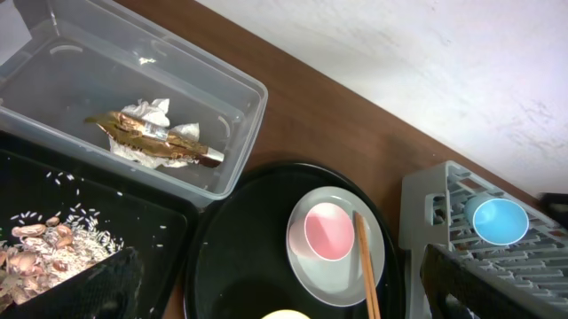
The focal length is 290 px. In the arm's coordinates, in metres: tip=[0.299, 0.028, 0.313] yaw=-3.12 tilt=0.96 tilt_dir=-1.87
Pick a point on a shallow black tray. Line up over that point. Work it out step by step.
Shallow black tray: pixel (243, 284)
Going straight down, the gripper lands at: (177, 284)
Gap right in the picture ≈ 0.091 m
Gap up in the picture ≈ 0.002 m
Picture right, in the arm's axes = (cos(yaw), sin(yaw)) = (cos(-3.12), sin(-3.12)) = (-1.000, -0.022)
Picture up, in the arm's axes = (-sin(yaw), cos(yaw)) = (0.022, -1.000)
Move = gap right × picture right + gap up × picture up = 0.091 × (-1.000, -0.022) + 0.002 × (0.022, -1.000) = (-0.091, -0.004) m
Target = tip + move = (0.299, 0.028) + (-0.091, -0.004) = (0.208, 0.024) m
Distance to move = √((-0.091)² + (-0.004)²) = 0.091 m
Lined up before the move (within 0.02 m)? 0.091 ≥ 0.02, so no
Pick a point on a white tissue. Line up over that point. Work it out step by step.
White tissue: pixel (148, 112)
Going straight down, the gripper lands at: (177, 284)
Gap right in the picture ≈ -0.075 m
Gap up in the picture ≈ 0.209 m
Picture right, in the arm's axes = (cos(yaw), sin(yaw)) = (cos(-3.12), sin(-3.12)) = (-1.000, -0.022)
Picture up, in the arm's axes = (-sin(yaw), cos(yaw)) = (0.022, -1.000)
Move = gap right × picture right + gap up × picture up = -0.075 × (-1.000, -0.022) + 0.209 × (0.022, -1.000) = (0.080, -0.207) m
Target = tip + move = (0.299, 0.028) + (0.080, -0.207) = (0.379, -0.179) m
Distance to move = √(0.080² + (-0.207)²) = 0.222 m
Lined up before the move (within 0.02 m)? 0.222 ≥ 0.02, so no
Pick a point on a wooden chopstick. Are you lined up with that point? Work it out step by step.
Wooden chopstick: pixel (369, 297)
Going straight down, the gripper lands at: (177, 284)
Gap right in the picture ≈ 0.284 m
Gap up in the picture ≈ -0.013 m
Picture right, in the arm's axes = (cos(yaw), sin(yaw)) = (cos(-3.12), sin(-3.12)) = (-1.000, -0.022)
Picture up, in the arm's axes = (-sin(yaw), cos(yaw)) = (0.022, -1.000)
Move = gap right × picture right + gap up × picture up = 0.284 × (-1.000, -0.022) + (-0.013) × (0.022, -1.000) = (-0.284, 0.007) m
Target = tip + move = (0.299, 0.028) + (-0.284, 0.007) = (0.015, 0.035) m
Distance to move = √((-0.284)² + 0.007²) = 0.284 m
Lined up (within 0.02 m)? 0.284 ≥ 0.02, so no
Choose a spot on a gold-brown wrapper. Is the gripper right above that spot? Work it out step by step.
Gold-brown wrapper: pixel (135, 133)
Going straight down, the gripper lands at: (177, 284)
Gap right in the picture ≈ -0.083 m
Gap up in the picture ≈ 0.175 m
Picture right, in the arm's axes = (cos(yaw), sin(yaw)) = (cos(-3.12), sin(-3.12)) = (-1.000, -0.022)
Picture up, in the arm's axes = (-sin(yaw), cos(yaw)) = (0.022, -1.000)
Move = gap right × picture right + gap up × picture up = -0.083 × (-1.000, -0.022) + 0.175 × (0.022, -1.000) = (0.087, -0.173) m
Target = tip + move = (0.299, 0.028) + (0.087, -0.173) = (0.386, -0.145) m
Distance to move = √(0.087² + (-0.173)²) = 0.194 m
Lined up (within 0.02 m)? 0.194 ≥ 0.02, so no
